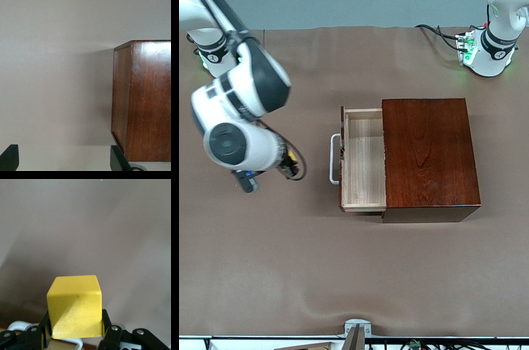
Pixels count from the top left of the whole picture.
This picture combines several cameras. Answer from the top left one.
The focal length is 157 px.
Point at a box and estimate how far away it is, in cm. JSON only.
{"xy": [161, 100], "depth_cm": 41.9}
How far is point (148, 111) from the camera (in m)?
0.426
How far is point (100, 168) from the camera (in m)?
0.702
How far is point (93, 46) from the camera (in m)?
0.602
